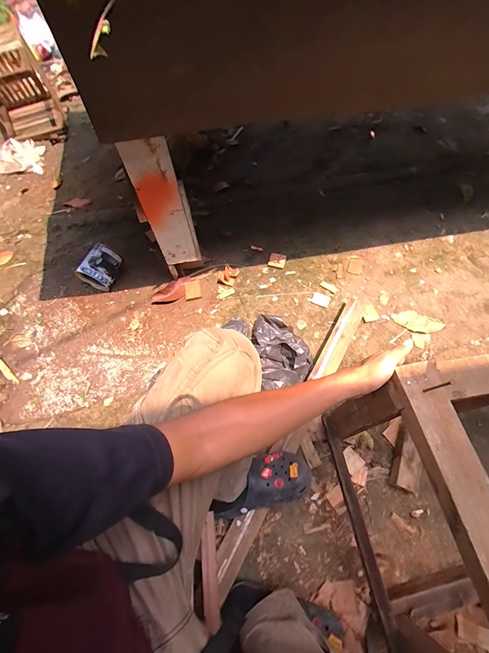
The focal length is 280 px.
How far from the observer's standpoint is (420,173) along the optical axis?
1.268 m

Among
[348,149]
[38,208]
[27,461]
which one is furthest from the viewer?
[348,149]

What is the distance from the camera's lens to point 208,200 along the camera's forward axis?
115.0 centimetres

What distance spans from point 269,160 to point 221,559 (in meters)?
1.456

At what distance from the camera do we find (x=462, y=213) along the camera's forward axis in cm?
115.0

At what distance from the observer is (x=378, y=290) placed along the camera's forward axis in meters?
0.996

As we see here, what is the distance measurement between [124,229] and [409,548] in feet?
4.492

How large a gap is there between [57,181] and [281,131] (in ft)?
3.524

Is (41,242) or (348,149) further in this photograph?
(348,149)

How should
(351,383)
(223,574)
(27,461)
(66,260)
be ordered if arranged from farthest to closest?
(66,260) > (223,574) > (351,383) > (27,461)

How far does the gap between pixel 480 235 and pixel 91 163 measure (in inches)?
69.49

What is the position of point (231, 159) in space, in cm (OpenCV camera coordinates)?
(-6.0, -75.2, 126.1)

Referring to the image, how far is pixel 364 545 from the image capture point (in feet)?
1.968

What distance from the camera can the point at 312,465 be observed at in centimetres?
74.3

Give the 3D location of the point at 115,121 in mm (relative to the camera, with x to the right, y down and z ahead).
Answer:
(-260, -413, 562)

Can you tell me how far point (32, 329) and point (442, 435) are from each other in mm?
1136

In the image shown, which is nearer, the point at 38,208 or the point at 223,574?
the point at 223,574

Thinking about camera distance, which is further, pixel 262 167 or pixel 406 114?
pixel 406 114

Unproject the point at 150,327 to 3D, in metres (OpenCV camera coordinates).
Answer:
(-0.324, 0.004, 0.960)

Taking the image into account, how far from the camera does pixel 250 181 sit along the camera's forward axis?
1224mm

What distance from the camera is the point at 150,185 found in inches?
26.48

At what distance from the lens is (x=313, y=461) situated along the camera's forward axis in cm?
74.5

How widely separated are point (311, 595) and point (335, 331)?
2.138 ft
